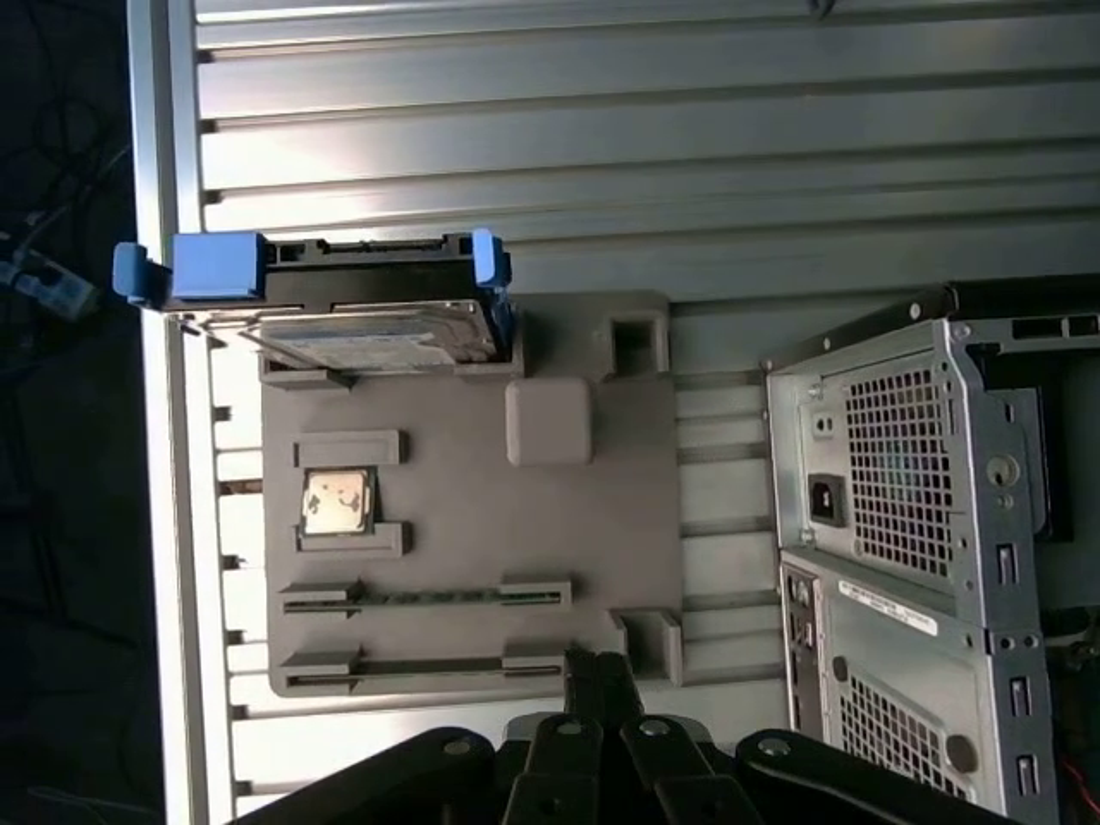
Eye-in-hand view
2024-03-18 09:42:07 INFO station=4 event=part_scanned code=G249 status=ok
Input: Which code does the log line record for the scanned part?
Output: G249
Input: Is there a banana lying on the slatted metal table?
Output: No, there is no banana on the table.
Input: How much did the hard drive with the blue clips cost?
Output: The photo can't tell.
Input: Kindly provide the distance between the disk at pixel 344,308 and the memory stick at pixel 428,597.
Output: Roughly 182 millimeters.
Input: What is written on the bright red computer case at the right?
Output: The computer case at the right is not bright red; it is silver-grey metal.
